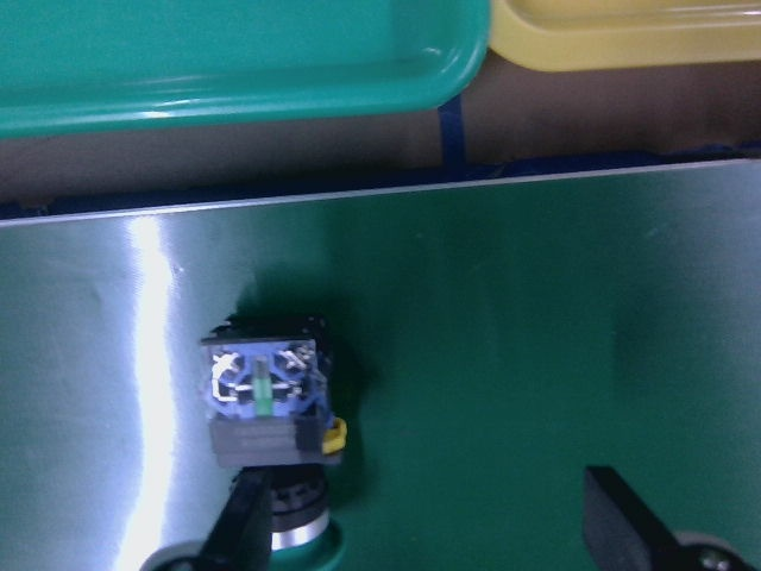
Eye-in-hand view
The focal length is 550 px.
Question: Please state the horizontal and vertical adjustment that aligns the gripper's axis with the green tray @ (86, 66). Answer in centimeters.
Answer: Left: 13.2 centimeters; up: 13.9 centimeters

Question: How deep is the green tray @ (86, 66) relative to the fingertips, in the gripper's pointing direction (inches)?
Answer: Roughly 3.1 inches

